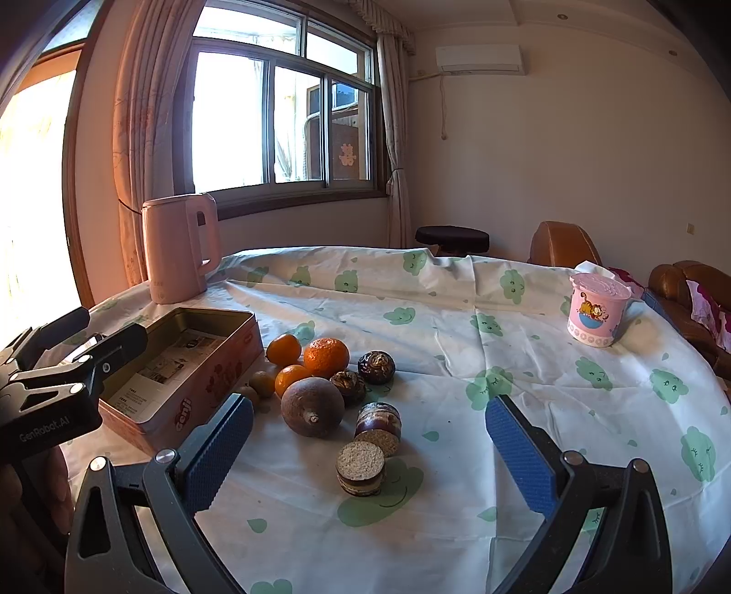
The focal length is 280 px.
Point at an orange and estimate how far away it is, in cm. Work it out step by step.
Location: (325, 357)
Endpoints: (304, 353), (348, 362)
Size in the image = √((348 - 304)² + (362 - 353)²) = 45 px
True size ≈ 4.5 cm
Distance from the camera = focal length × true size / size in the image = 280 × 4.5 / 45 = 28.0 cm
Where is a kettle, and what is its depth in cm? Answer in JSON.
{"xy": [176, 267], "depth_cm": 46.1}
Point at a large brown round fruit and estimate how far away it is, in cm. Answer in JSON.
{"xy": [313, 407], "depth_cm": 19.2}
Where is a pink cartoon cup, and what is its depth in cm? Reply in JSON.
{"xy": [600, 299], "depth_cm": 28.1}
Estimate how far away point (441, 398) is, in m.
0.249
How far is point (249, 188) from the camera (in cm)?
133.4
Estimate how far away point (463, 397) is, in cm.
24.6
